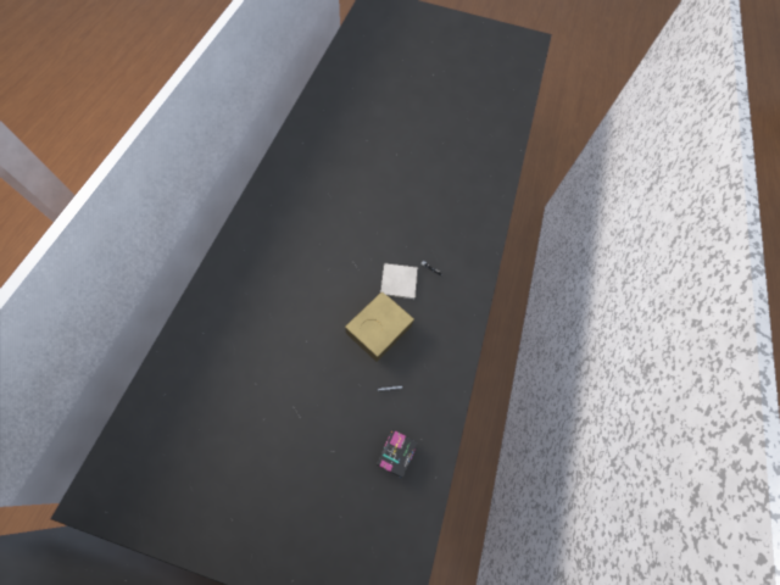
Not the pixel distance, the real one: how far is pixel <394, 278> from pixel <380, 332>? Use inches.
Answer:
6 inches.
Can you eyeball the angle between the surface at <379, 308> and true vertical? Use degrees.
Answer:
90 degrees.
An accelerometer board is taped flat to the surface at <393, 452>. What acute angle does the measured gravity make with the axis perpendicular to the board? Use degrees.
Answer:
0 degrees.
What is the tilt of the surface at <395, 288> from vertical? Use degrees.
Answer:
89 degrees.
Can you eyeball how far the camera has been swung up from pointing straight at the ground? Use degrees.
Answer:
25 degrees.
